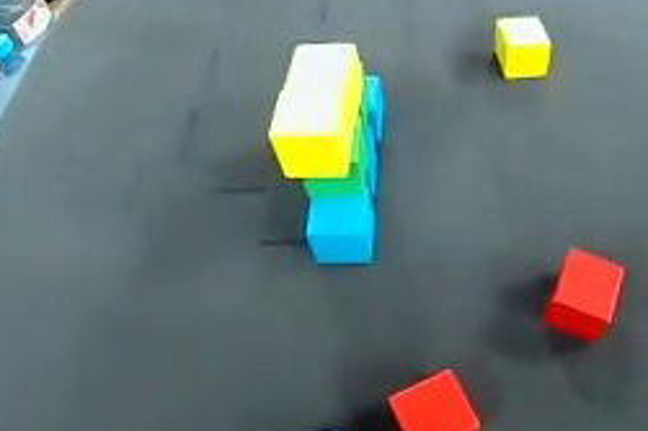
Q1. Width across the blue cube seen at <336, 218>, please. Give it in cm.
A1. roughly 3.4cm

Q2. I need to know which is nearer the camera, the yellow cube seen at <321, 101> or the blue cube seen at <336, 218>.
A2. It looks like the yellow cube is nearer.

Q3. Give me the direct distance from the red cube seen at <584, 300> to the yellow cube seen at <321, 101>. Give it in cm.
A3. ~15.1cm

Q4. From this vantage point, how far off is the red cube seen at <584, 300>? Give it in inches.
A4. Roughly 9.3in from the viewpoint.

